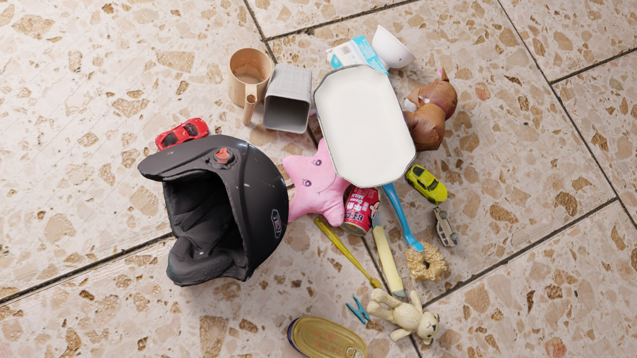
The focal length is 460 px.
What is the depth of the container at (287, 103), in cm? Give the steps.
Edge pixels: (288, 65), (288, 132)
True size across the view ≈ 13.7 cm
Size in pixels = 132 − 65 = 67 px
Depth = focal length × true size / size in pixels = 460 × 13.7 / 67 = 94.1 cm
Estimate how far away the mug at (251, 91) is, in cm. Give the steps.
Edge pixels: (266, 54), (242, 122)
True size across the view ≈ 14.4 cm
Size in pixels = √((266 − 242)² + (122 − 54)²) = 72 px
Depth = focal length × true size / size in pixels = 460 × 14.4 / 72 = 92.0 cm
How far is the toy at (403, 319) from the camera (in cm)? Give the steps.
Edge pixels: (369, 314), (438, 314)
True size across the view ≈ 13.3 cm
Size in pixels = 438 − 369 = 69 px
Depth = focal length × true size / size in pixels = 460 × 13.3 / 69 = 88.7 cm
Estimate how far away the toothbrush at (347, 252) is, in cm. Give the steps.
Edge pixels: (315, 218), (380, 288)
True size across the view ≈ 19.1 cm
Size in pixels = √((380 − 315)² + (288 − 218)²) = 96 px
Depth = focal length × true size / size in pixels = 460 × 19.1 / 96 = 91.5 cm
